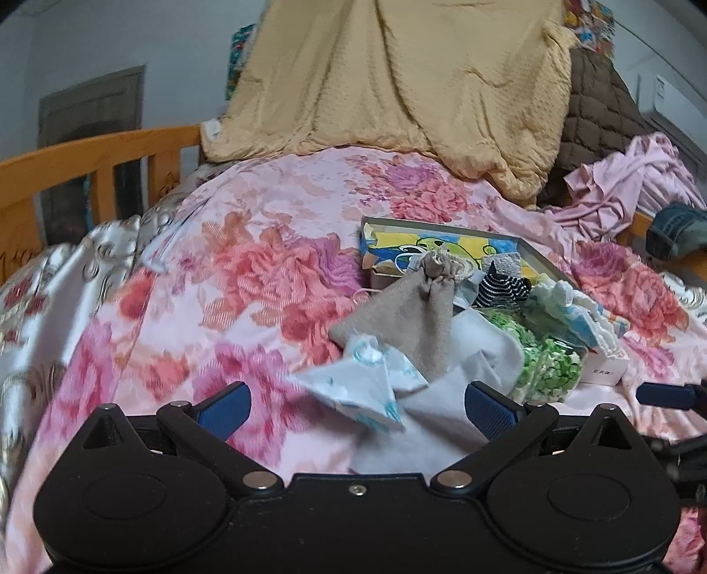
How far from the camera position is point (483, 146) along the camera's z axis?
0.870 meters

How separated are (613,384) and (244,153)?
35.88 inches

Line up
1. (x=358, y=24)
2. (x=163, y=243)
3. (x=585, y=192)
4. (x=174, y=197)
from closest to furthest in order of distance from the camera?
1. (x=163, y=243)
2. (x=174, y=197)
3. (x=585, y=192)
4. (x=358, y=24)

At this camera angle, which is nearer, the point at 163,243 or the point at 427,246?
the point at 163,243

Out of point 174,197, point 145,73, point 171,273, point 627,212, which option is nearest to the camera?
point 171,273

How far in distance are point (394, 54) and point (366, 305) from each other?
1089 mm

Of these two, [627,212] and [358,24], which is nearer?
[627,212]

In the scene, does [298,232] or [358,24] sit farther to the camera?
[358,24]

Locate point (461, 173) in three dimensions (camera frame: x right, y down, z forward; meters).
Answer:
(0.302, -0.323, 0.861)

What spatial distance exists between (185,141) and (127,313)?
61.6 cm

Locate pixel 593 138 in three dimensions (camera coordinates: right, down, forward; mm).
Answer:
(732, -471, 745)

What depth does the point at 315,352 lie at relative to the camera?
270 mm

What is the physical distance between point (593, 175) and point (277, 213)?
80.6cm

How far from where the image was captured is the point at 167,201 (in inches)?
18.07

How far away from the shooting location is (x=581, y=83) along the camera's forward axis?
0.717 meters

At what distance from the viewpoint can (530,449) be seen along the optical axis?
2.70 inches

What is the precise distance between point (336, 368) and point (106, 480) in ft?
0.523

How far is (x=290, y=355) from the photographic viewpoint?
0.261m

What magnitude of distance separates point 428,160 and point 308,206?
44.2 centimetres

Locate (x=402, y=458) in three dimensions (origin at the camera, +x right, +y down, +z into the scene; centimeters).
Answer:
(3.1, 10.9, 19.1)

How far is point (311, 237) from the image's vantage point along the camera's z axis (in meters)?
0.496

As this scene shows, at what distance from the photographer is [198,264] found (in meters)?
0.315

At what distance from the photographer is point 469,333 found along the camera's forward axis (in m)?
0.278
